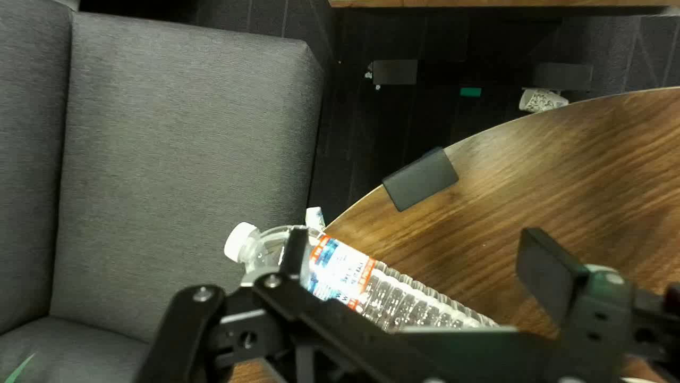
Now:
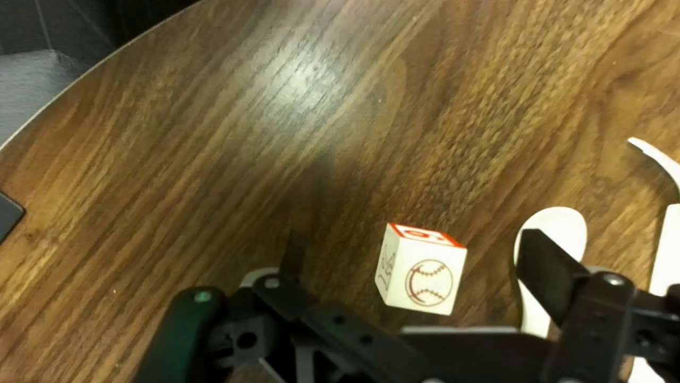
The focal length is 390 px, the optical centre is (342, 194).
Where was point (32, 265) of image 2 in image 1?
[445, 212]
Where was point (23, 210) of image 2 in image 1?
[457, 179]
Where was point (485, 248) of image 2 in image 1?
out of view
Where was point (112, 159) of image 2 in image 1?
[522, 167]
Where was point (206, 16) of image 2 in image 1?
[622, 102]
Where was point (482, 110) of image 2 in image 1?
out of view
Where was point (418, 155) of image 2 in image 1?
out of view
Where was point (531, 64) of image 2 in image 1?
out of view
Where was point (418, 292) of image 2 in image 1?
out of view
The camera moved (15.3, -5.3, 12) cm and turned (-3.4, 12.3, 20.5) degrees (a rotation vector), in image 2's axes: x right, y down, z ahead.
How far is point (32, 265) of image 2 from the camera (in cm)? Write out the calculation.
In image 1: (445, 212)
Lens distortion: small
With the camera's turn undone = (445, 212) rotated by (3.4, -12.3, -20.5) degrees = (356, 168)
Disparity in x = 356 - 32 = 324 px
Pixels from centre = 356 - 342 = 14 px
Depth = (focal length * move right - pixels from centre * move ahead) / disparity = (390 * 15.3 - 14 * 12) / 324 = (5967 - 168) / 324 = 5799 / 324 = 17.9 cm
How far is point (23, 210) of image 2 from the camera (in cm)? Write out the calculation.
In image 1: (457, 179)
Lens distortion: small
With the camera's turn undone = (457, 179) rotated by (3.4, -12.3, -20.5) degrees = (356, 133)
Disparity in x = 356 - 23 = 333 px
Pixels from centre = 356 - 342 = 14 px
Depth = (focal length * move right - pixels from centre * move ahead) / disparity = (390 * 15.3 - 14 * 12) / 333 = (5967 - 168) / 333 = 5799 / 333 = 17.4 cm
